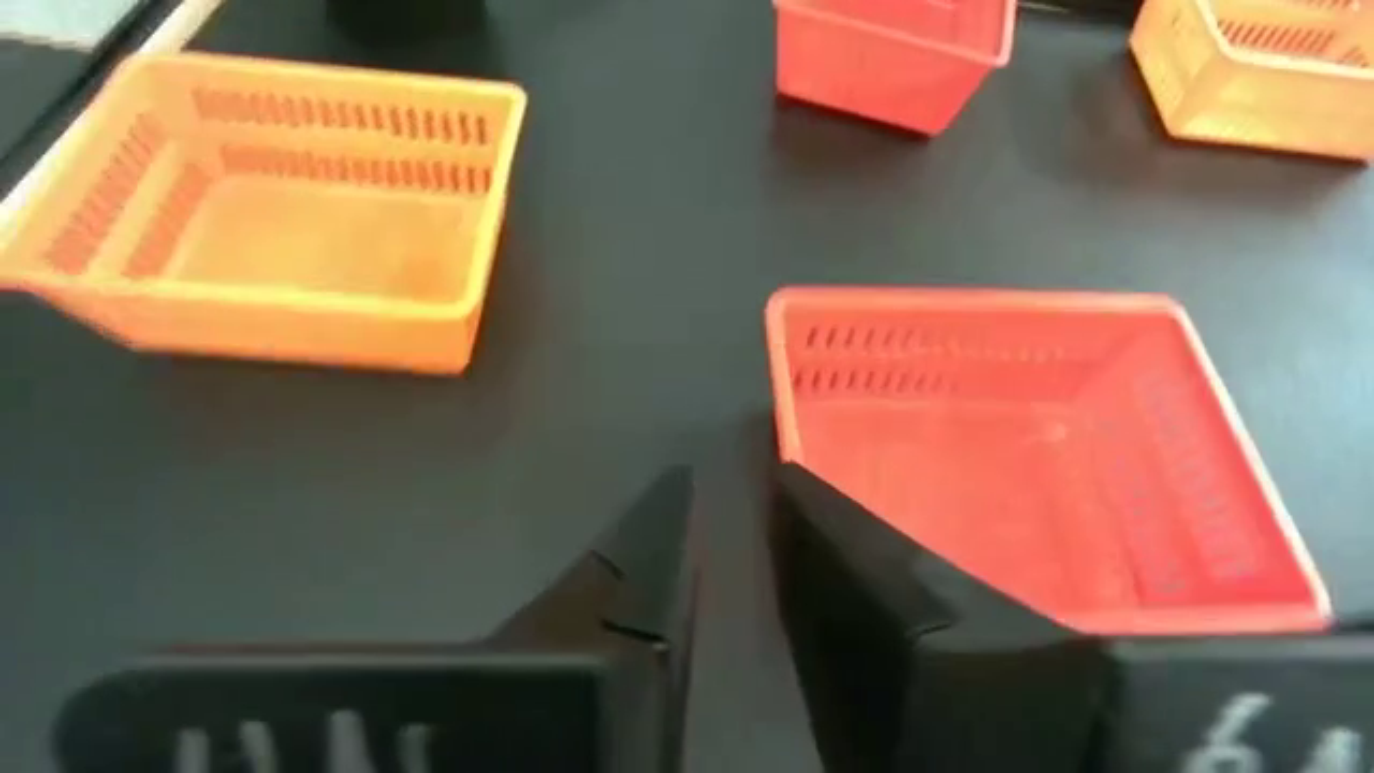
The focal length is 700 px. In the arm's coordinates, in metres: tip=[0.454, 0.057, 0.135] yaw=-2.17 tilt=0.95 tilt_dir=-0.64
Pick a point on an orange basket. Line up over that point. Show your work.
Orange basket: pixel (260, 217)
Spot straight below the gripper: (693, 682)
Error right in the image ≈ -0.190 m
Error up in the image ≈ 0.180 m
Image right, in the arm's axes = (cos(yaw), sin(yaw)) = (cos(-2.17), sin(-2.17)) = (-0.564, -0.826)
Image up, in the arm's axes = (-sin(yaw), cos(yaw)) = (0.826, -0.564)
Move = error right · image right + error up · image up = -0.190 · (-0.564, -0.826) + 0.180 · (0.826, -0.564) = (0.256, 0.055) m
New position = tip + move = (0.454, 0.057) + (0.256, 0.055) = (0.710, 0.112) m
Length of the move = √(0.256² + 0.055²) = 0.262 m
Lined up already (within 0.02 m)? 0.262 ≥ 0.02, so no
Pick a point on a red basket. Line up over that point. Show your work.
Red basket: pixel (889, 61)
Spot straight below the gripper: (693, 682)
Error right in the image ≈ 0.089 m
Error up in the image ≈ 0.270 m
Image right, in the arm's axes = (cos(yaw), sin(yaw)) = (cos(-2.17), sin(-2.17)) = (-0.564, -0.826)
Image up, in the arm's axes = (-sin(yaw), cos(yaw)) = (0.826, -0.564)
Move = error right · image right + error up · image up = 0.089 · (-0.564, -0.826) + 0.270 · (0.826, -0.564) = (0.173, -0.226) m
New position = tip + move = (0.454, 0.057) + (0.173, -0.226) = (0.627, -0.169) m
Length of the move = √(0.173² + (-0.226)²) = 0.285 m
Lined up already (within 0.02 m)? 0.285 ≥ 0.02, so no
